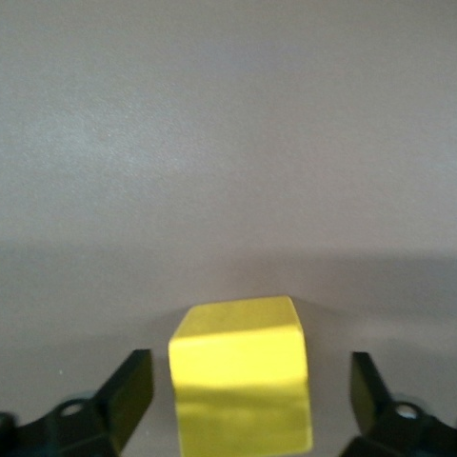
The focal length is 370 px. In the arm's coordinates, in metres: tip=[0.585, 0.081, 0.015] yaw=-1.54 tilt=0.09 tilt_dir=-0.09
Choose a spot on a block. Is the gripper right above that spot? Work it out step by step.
Block: at (241, 367)
Going straight down, the gripper lands at: (255, 364)
Gap right in the picture ≈ -0.004 m
Gap up in the picture ≈ 0.011 m
Picture right, in the arm's axes = (cos(yaw), sin(yaw)) = (cos(-1.54), sin(-1.54)) = (0.031, -1.000)
Picture up, in the arm's axes = (-sin(yaw), cos(yaw)) = (1.000, 0.031)
Move = gap right × picture right + gap up × picture up = -0.004 × (0.031, -1.000) + 0.011 × (1.000, 0.031) = (0.011, 0.004) m
Target = tip + move = (0.585, 0.081) + (0.011, 0.004) = (0.596, 0.085) m
Distance to move = √(0.011² + 0.004²) = 0.012 m
Lined up (within 0.02 m)? 0.012 < 0.02, so yes
